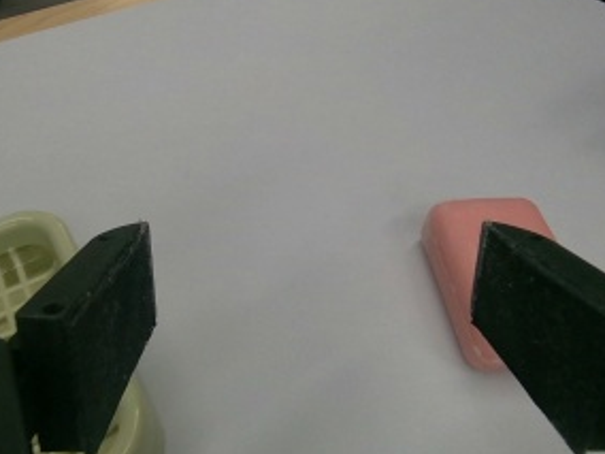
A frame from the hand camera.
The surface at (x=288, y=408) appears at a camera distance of 181 millimetres.
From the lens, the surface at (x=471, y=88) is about 327 millimetres away.
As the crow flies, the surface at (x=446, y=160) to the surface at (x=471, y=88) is 82 millimetres.
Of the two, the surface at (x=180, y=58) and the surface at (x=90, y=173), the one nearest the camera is the surface at (x=90, y=173).
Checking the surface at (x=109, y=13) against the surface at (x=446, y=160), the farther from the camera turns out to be the surface at (x=109, y=13).
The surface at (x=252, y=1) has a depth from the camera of 385 millimetres.
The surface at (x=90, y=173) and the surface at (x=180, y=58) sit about 123 millimetres from each other.
